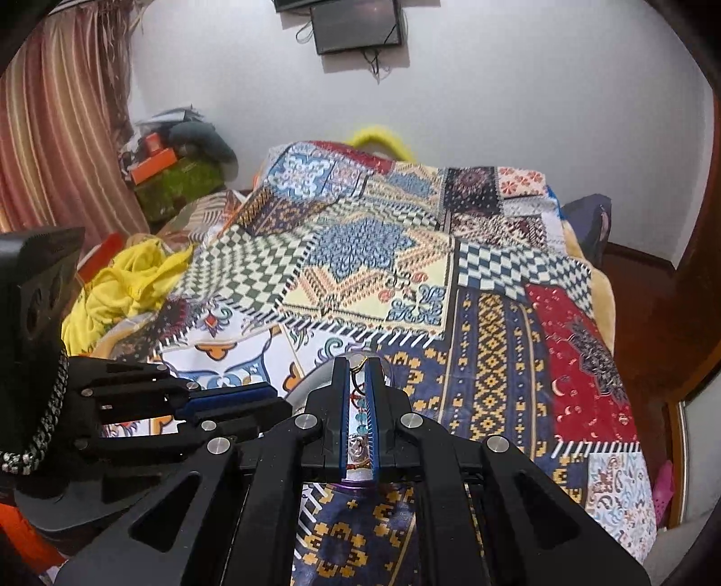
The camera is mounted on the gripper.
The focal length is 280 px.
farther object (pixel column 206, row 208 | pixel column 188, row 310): pixel column 206, row 208
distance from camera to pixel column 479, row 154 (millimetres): 1104
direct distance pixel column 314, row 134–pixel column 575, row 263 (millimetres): 1370
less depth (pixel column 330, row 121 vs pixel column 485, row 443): pixel column 485, row 443
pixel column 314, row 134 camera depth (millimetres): 1287
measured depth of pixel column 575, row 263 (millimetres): 328
